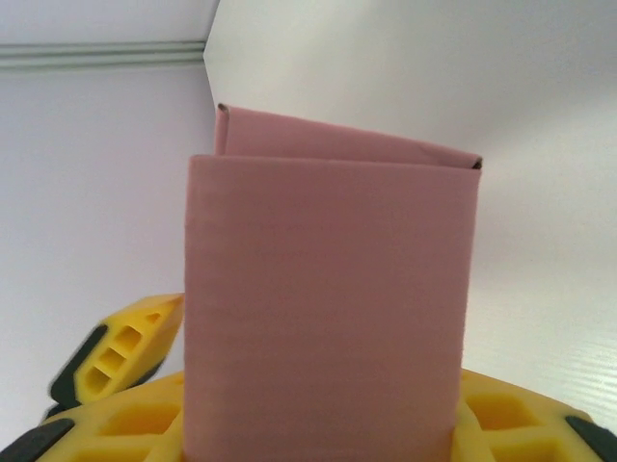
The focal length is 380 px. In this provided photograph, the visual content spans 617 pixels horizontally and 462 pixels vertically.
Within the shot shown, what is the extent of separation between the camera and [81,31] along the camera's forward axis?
63.3 centimetres

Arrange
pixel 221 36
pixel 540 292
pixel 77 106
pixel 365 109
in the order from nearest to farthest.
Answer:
pixel 540 292
pixel 365 109
pixel 221 36
pixel 77 106

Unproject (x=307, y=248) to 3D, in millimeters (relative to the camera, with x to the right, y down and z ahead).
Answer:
(0, 3, 54)

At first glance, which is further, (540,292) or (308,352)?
(540,292)

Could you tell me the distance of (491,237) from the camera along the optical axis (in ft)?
0.729

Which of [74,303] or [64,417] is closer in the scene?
[64,417]

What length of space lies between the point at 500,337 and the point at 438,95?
0.508 ft

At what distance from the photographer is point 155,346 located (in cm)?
19.0

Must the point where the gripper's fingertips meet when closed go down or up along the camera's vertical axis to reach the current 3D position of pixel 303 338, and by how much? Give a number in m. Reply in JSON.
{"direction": "up", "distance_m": 0.020}

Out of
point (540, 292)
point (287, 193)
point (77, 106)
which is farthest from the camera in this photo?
point (77, 106)

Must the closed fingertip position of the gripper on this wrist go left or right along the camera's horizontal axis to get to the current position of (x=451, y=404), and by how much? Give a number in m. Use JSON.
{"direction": "right", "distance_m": 0.021}

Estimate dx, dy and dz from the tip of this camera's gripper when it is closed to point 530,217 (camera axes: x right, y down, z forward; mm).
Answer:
(115, -43, 103)

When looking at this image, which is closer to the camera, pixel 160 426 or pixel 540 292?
pixel 160 426

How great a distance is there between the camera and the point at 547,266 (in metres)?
0.195

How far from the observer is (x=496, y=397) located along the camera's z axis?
0.069 metres

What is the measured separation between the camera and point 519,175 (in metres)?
0.198

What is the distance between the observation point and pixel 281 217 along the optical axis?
0.176 feet

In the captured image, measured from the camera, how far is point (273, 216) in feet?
0.176

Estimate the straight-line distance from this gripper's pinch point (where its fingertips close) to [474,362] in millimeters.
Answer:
200

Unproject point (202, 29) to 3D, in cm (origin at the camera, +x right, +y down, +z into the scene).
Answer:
(-20.4, -38.4, 71.2)

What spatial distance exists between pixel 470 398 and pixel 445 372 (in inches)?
0.66

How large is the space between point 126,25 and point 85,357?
665 mm

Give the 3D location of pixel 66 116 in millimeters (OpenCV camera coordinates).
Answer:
(-445, -208, 680)

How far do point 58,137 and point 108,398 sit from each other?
2.501 ft

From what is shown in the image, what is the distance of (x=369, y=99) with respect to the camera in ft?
0.973

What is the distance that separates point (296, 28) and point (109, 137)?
0.496m

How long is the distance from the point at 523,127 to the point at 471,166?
6.26 inches
